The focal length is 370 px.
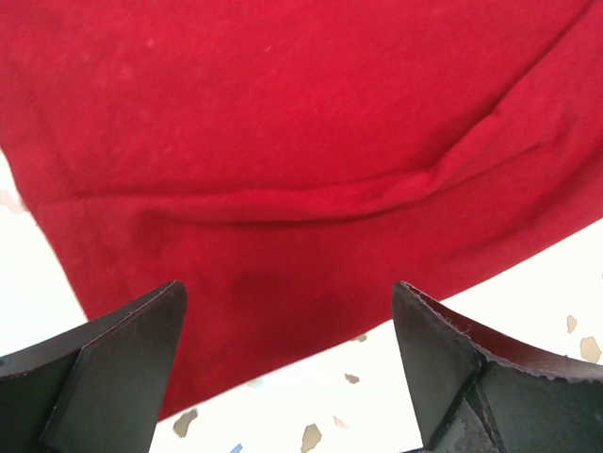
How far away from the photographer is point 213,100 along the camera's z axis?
197mm

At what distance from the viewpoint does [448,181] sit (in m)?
0.20

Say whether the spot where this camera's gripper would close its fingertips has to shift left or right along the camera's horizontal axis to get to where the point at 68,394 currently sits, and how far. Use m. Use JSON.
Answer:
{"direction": "left", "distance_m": 0.041}

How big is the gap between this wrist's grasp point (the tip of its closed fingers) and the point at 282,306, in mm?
62

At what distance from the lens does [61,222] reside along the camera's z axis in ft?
0.65

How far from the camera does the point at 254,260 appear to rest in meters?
0.20

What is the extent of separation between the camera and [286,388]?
0.21m

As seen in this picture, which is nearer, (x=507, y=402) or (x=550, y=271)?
(x=507, y=402)

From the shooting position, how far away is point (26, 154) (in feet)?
0.64

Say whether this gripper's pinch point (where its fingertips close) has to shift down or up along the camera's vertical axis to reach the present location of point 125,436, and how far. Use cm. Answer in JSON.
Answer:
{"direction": "down", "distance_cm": 3.1}

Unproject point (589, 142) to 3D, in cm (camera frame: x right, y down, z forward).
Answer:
(16.2, -5.0, 20.9)

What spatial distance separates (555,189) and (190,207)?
20.7 cm

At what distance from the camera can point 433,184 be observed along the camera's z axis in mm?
204

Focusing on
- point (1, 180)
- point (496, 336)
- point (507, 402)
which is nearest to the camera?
point (507, 402)

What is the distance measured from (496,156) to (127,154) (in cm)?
20.4

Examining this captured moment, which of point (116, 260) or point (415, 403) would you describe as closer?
point (415, 403)

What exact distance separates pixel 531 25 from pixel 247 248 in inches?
7.95

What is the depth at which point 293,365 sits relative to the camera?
0.693ft

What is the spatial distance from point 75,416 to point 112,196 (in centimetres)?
14.7

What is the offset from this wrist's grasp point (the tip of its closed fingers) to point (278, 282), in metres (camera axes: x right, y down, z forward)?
(-0.008, 0.005, 0.058)

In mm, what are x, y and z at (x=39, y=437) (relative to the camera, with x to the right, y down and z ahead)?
(-49, 38, 66)

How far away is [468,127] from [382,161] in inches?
2.07

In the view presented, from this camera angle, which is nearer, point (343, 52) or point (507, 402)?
point (507, 402)

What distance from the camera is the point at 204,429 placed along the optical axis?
8.30 inches

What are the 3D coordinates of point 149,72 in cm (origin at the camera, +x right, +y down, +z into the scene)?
(-8.5, -8.4, 19.5)

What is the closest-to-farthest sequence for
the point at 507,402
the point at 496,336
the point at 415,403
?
the point at 507,402, the point at 496,336, the point at 415,403

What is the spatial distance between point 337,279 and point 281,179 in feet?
0.21
